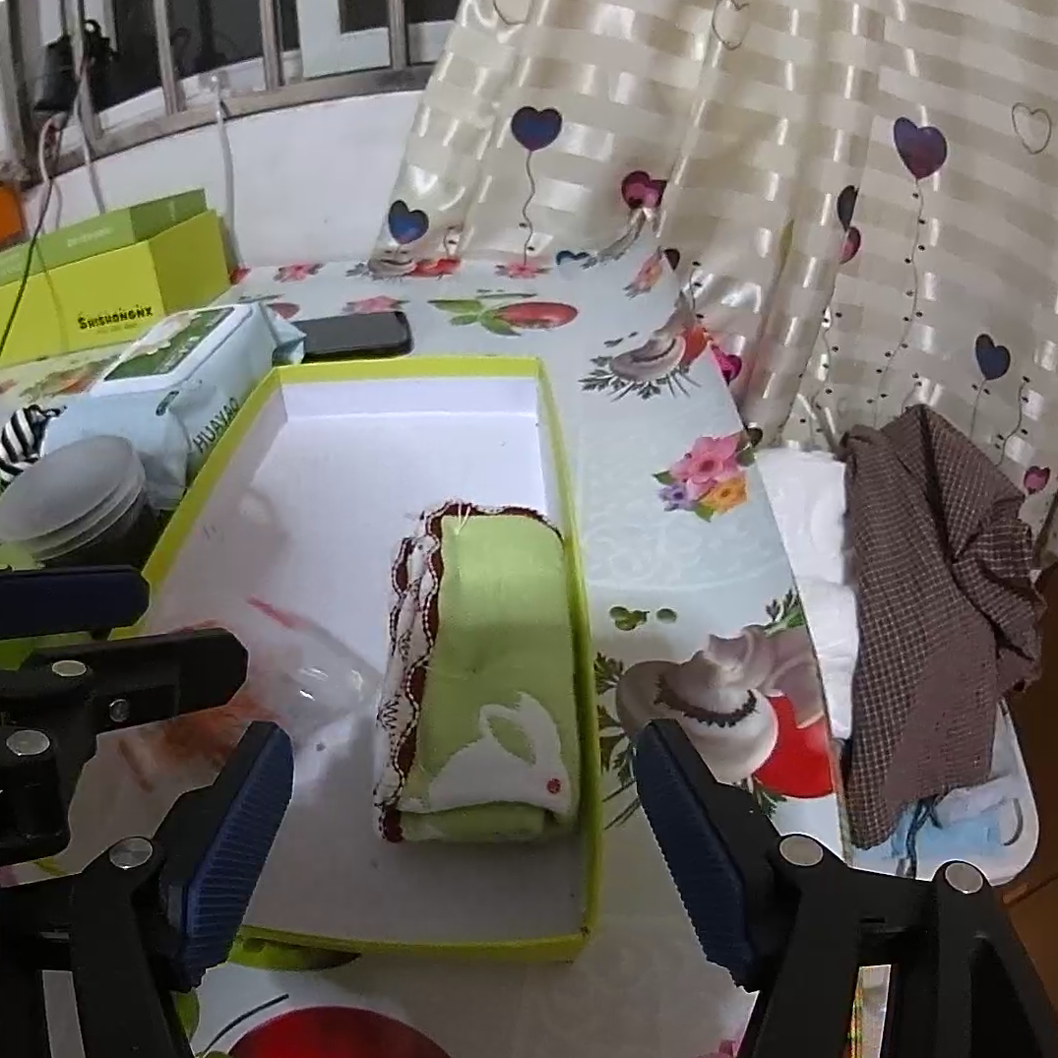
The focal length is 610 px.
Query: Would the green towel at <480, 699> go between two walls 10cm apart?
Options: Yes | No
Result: Yes
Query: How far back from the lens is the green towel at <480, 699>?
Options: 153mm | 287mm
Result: 153mm
